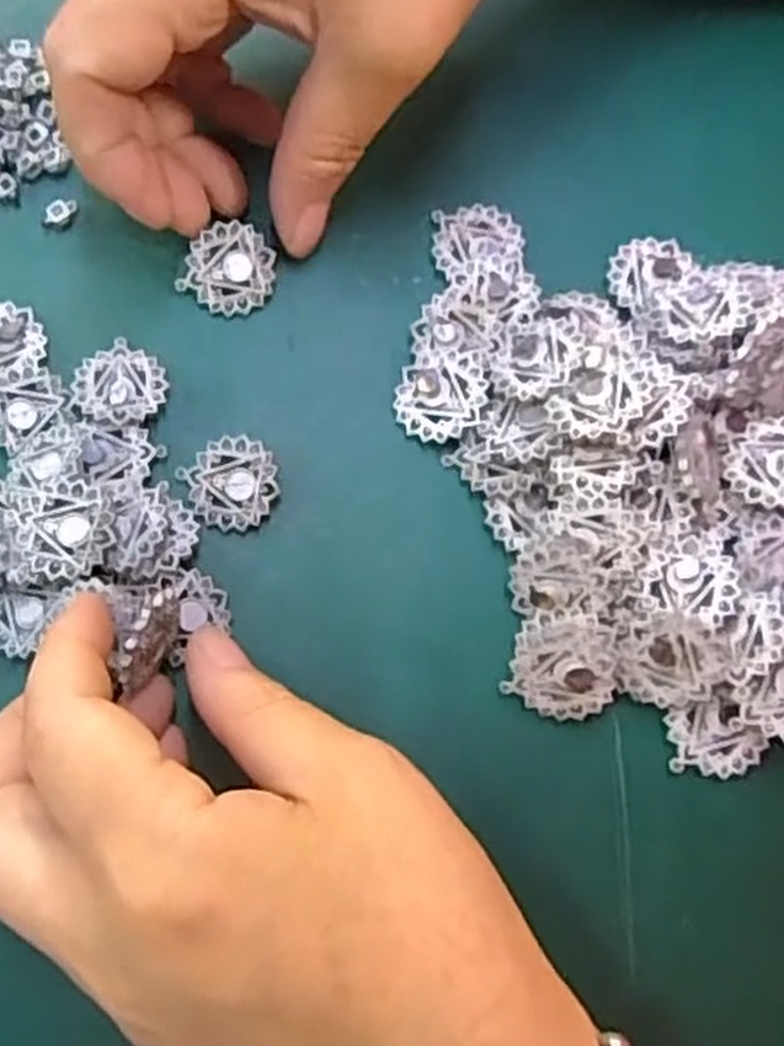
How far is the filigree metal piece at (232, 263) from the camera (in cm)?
24.5
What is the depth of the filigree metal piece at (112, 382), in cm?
24.0
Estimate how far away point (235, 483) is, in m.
0.233
